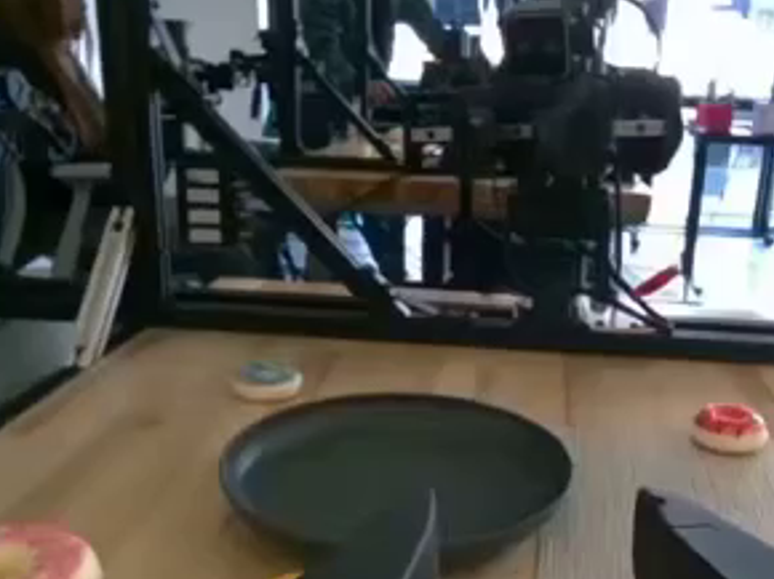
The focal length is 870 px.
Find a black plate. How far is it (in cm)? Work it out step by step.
Position in the image: (358, 449)
Edge pixels: (225, 454), (562, 498)
Apparent size = √((562 − 225)² + (498 − 454)²) = 340 px
True size ≈ 18.9 cm
Distance = focal length × true size ÷ apparent size = 870 × 18.9 ÷ 340 = 48.4 cm
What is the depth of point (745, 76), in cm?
444.4
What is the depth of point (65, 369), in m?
0.65
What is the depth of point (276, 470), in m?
0.50
